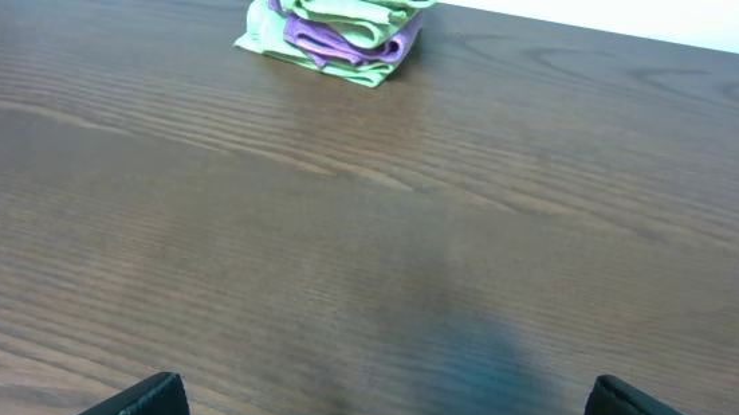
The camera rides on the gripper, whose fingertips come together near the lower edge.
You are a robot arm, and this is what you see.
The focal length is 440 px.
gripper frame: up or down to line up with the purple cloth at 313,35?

Up

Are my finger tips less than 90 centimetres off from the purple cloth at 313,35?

Yes

